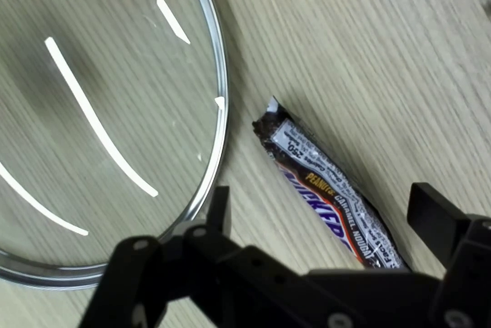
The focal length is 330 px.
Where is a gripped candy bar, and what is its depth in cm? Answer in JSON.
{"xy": [316, 176], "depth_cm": 17.6}
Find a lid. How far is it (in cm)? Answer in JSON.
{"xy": [93, 145], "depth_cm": 22.2}
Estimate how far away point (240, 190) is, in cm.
21.2
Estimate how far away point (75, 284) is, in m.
0.236
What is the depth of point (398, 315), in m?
0.081
